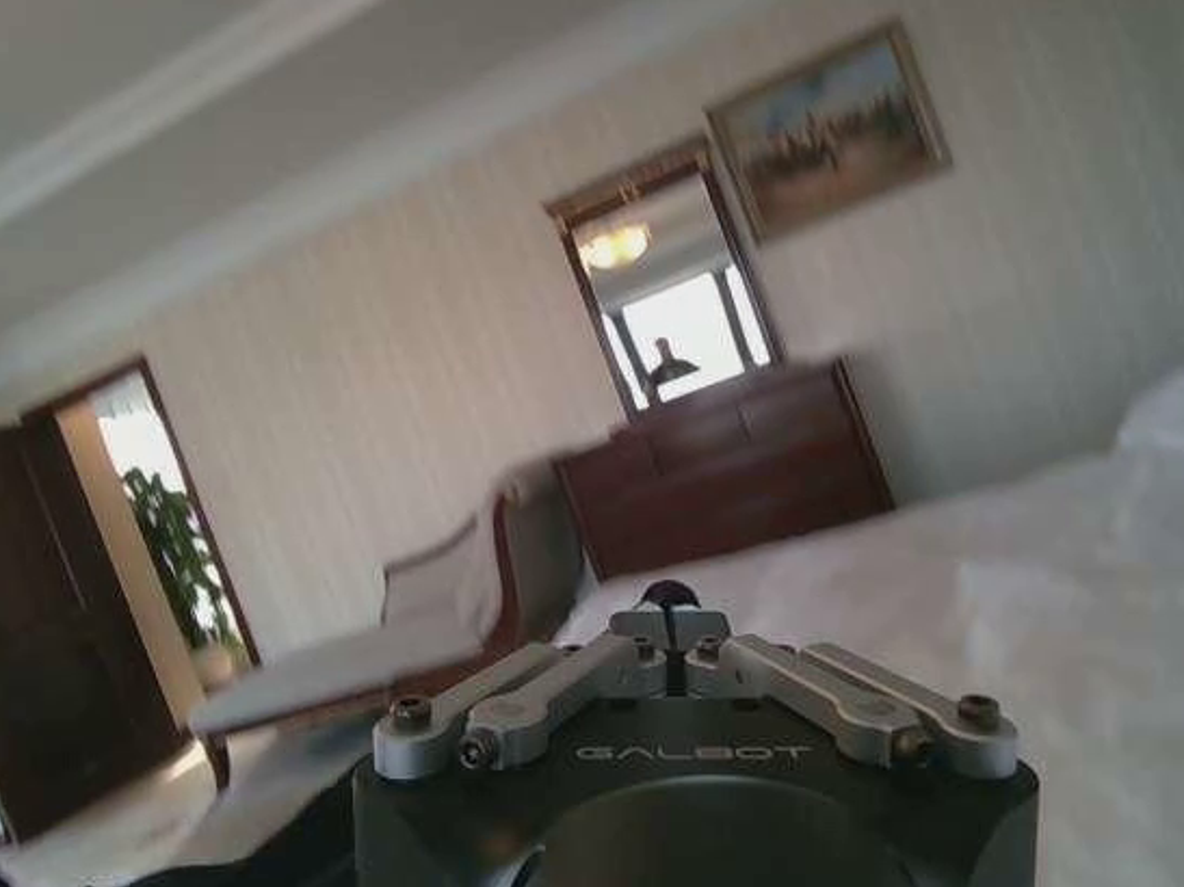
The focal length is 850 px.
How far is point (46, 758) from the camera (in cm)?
401.4
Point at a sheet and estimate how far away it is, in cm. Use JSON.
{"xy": [1130, 596], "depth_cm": 80.2}
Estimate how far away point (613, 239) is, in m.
3.530
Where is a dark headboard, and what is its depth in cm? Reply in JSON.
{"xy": [765, 457], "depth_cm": 304.6}
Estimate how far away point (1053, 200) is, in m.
3.103
